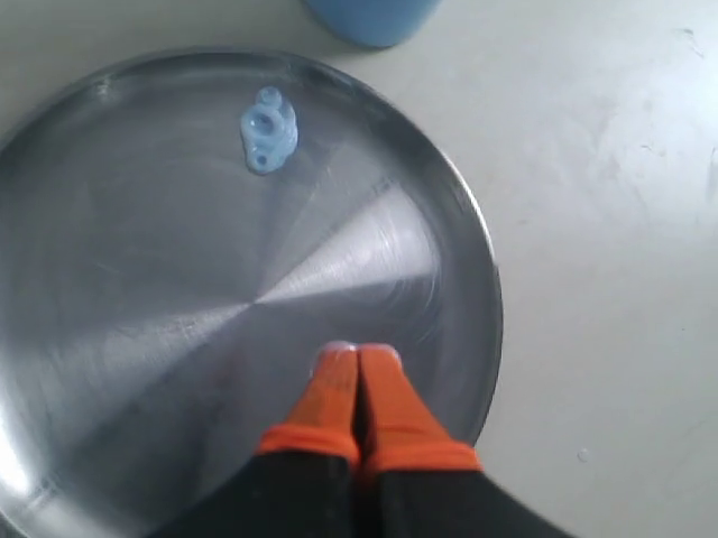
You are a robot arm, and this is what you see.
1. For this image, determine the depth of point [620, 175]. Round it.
Around 0.35 metres.
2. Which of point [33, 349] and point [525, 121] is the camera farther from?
The farther one is point [525, 121].
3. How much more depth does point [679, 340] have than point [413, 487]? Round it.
The gap is 0.27 metres.
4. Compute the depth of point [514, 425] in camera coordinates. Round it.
I'd say 0.30 metres.
